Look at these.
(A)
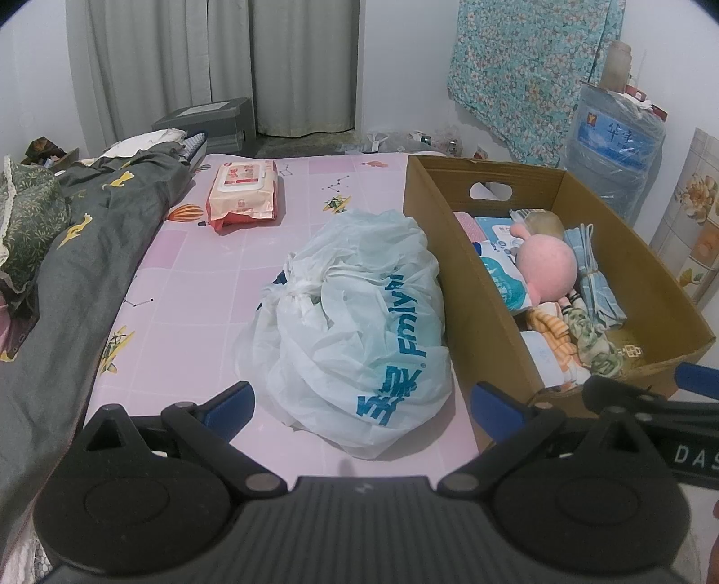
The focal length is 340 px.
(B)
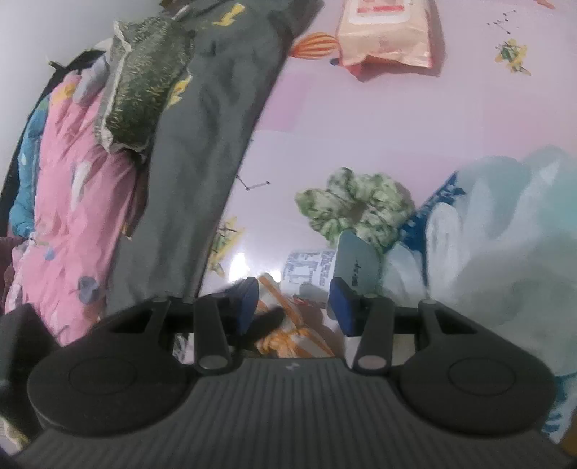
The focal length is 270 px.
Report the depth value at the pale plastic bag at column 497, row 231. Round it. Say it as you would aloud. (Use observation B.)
Four inches.
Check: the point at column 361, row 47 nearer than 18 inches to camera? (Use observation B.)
Yes.
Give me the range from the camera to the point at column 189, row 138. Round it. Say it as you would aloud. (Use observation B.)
Twelve inches.
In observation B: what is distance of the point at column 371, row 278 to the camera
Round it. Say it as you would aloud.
Eight inches.
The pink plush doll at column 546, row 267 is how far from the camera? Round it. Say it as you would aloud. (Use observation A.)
Fourteen inches.
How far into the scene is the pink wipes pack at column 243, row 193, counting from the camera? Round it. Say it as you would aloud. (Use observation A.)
Nineteen inches.
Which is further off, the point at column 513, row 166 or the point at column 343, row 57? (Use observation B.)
The point at column 343, row 57.
